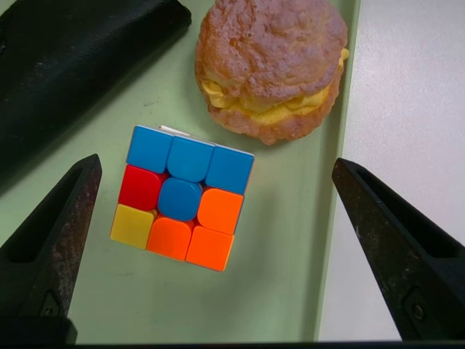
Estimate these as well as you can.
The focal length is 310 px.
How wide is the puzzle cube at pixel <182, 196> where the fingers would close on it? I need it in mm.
55 mm

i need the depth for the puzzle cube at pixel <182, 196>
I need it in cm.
14.1 cm

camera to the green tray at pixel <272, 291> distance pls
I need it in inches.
7.8 in

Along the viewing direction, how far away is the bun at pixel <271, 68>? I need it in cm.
12.9 cm

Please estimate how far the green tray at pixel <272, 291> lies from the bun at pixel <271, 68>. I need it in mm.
137 mm

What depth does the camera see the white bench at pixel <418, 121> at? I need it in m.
0.177 m

